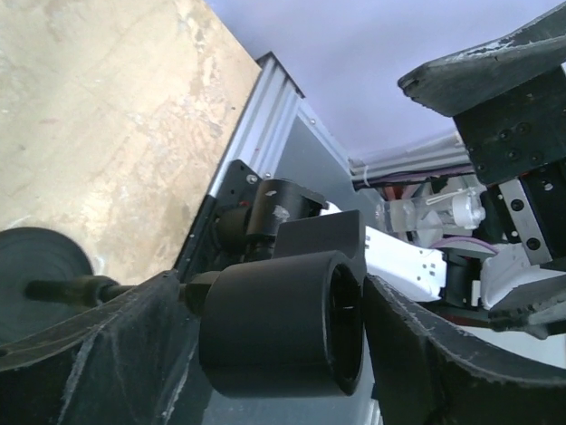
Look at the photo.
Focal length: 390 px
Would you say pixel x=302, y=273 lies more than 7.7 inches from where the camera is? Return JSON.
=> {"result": false}
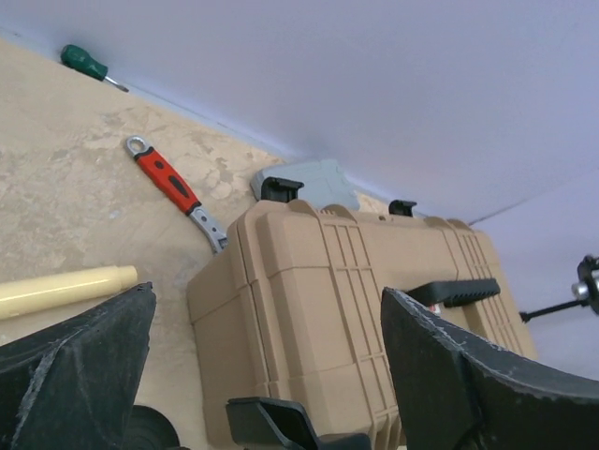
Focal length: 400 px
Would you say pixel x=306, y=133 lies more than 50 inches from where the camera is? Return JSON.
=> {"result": false}
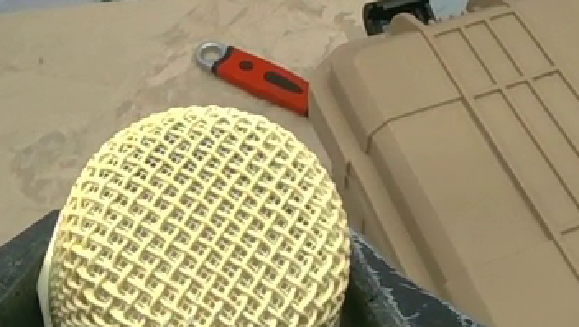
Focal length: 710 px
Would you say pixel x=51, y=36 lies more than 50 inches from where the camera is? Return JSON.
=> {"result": false}
